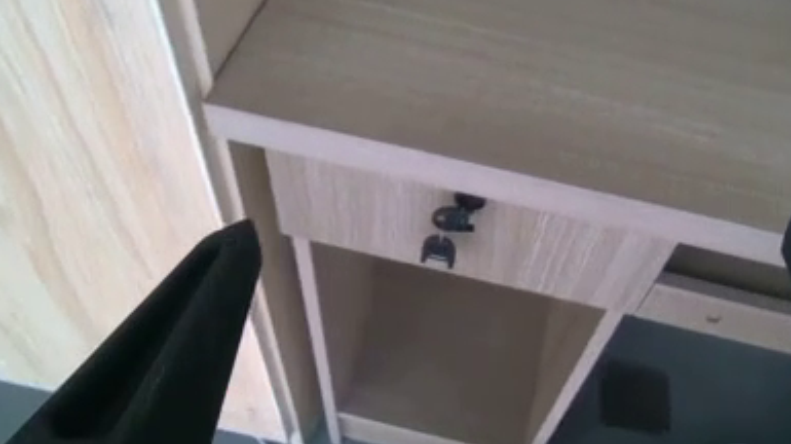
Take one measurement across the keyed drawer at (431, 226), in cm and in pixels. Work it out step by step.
Actual span: about 28.1 cm
Opposite edges: (275, 190), (651, 277)
Span in the image = sqrt((651 - 275)^2 + (277 - 190)^2) = 386 px
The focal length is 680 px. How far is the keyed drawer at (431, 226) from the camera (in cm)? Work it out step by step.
Depth = focal length * actual span / span in the image = 680 * 28.1 / 386 = 49.5 cm
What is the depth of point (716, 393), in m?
1.115
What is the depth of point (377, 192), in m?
0.471
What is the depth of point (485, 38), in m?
0.476
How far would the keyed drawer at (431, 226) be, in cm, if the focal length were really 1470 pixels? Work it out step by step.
Depth = focal length * actual span / span in the image = 1470 * 28.1 / 386 = 107.0 cm
